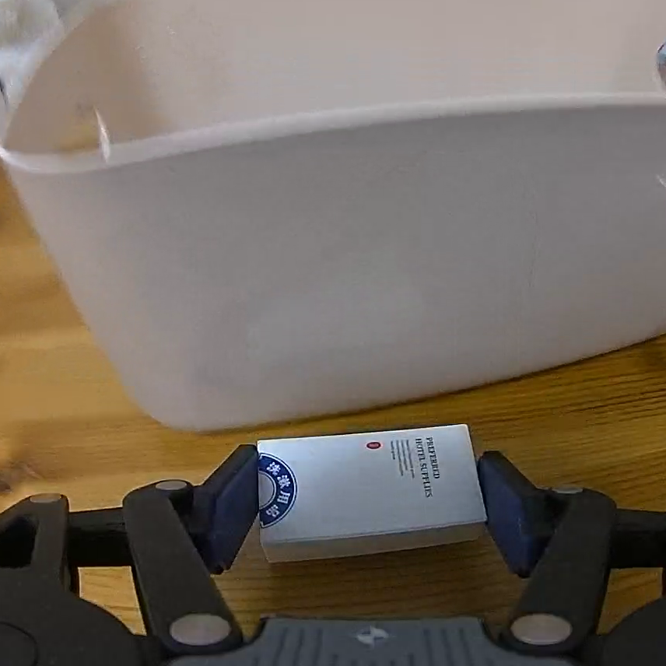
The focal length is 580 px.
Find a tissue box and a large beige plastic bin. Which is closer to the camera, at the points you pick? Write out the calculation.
Tissue box: at (334, 495), depth ≈ 13.9 cm
Large beige plastic bin: at (355, 180), depth ≈ 11.5 cm
Compare the depths: 11.5 < 13.9
Closer to the camera: large beige plastic bin
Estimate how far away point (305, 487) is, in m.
0.140
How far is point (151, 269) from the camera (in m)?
0.122
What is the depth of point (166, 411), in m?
0.169
